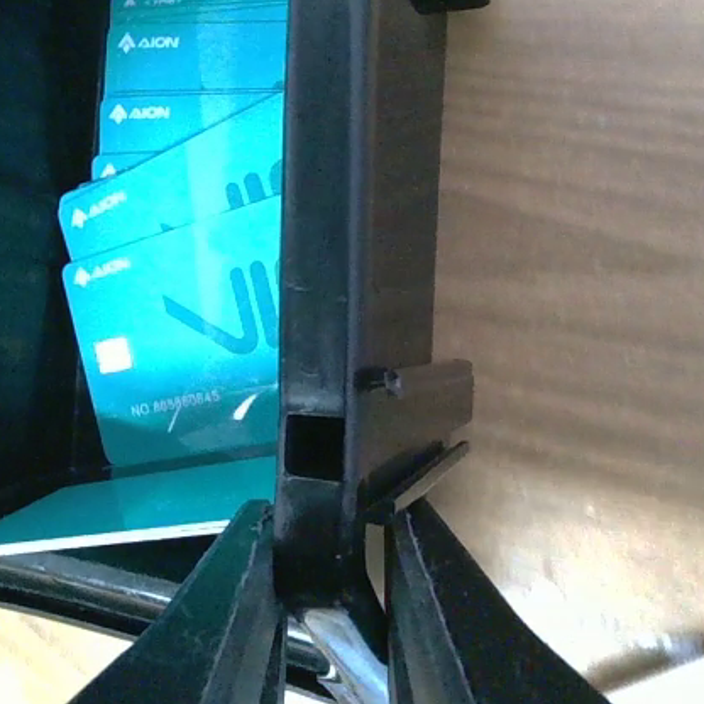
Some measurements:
1. Tell me the sideways distance I'd have to cover to line up with the black plastic bin at (327, 151). In mm, please. Roughly is fine. Count right as positive.
-1
2. In the wrist cam, what up/down offset separates the end effector's pointing axis from the black plastic bin at (327, 151) in mm? Roughly is fine. Use signs: + is down.
-55
